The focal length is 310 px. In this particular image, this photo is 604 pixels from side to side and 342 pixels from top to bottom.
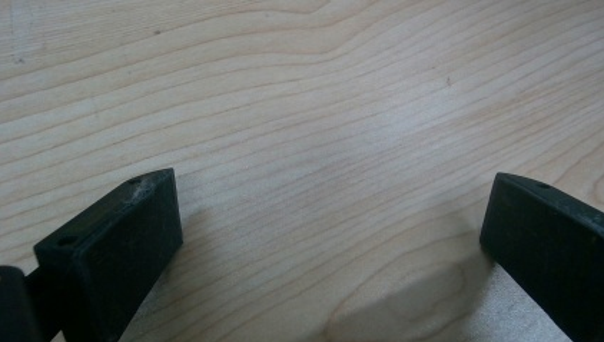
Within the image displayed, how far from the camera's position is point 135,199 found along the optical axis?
0.070m

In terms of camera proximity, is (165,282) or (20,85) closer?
(165,282)

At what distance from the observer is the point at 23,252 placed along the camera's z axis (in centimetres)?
9.4

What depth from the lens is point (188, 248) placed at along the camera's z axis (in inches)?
3.74

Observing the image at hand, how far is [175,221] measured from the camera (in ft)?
0.279

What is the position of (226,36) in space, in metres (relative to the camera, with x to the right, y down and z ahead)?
(-0.032, -0.058, 0.133)

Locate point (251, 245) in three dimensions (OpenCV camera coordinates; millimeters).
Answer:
(-16, 23, 96)

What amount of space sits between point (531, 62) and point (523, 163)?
0.050 m

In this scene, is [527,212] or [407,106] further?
[407,106]

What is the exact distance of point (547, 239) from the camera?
6.3cm

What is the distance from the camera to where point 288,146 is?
0.110 m

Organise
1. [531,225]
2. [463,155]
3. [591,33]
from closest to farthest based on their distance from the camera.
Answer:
[531,225], [463,155], [591,33]

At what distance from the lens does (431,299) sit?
0.089 m

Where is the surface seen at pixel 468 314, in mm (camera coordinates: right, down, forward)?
(47, 41, 88)

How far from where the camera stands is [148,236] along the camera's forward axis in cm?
7.2

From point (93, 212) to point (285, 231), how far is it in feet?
0.169

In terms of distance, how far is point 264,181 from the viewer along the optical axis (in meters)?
0.105

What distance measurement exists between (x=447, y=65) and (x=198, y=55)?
0.336 feet

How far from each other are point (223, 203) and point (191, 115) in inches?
1.50

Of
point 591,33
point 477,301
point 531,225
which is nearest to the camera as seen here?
point 531,225

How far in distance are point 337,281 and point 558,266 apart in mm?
52

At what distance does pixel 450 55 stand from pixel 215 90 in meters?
0.097

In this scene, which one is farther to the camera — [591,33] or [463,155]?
[591,33]
